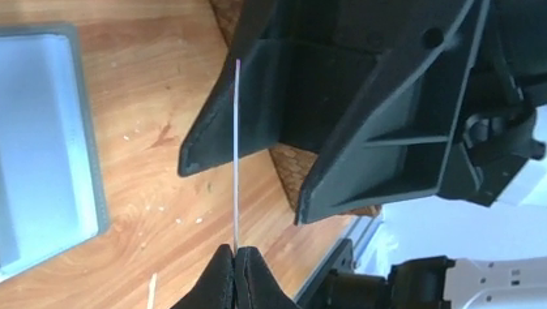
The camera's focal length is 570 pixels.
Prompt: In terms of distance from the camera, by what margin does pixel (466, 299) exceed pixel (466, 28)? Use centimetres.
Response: 30.3

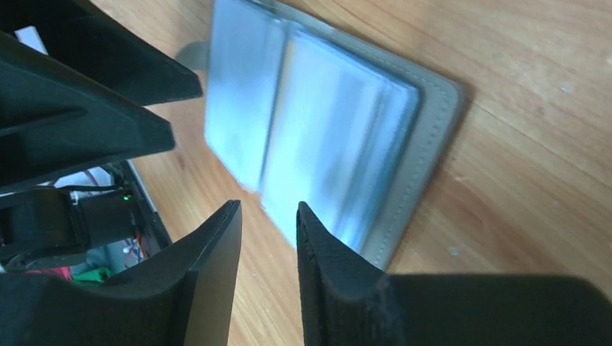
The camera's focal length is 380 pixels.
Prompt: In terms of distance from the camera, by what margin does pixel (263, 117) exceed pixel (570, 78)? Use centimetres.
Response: 9.4

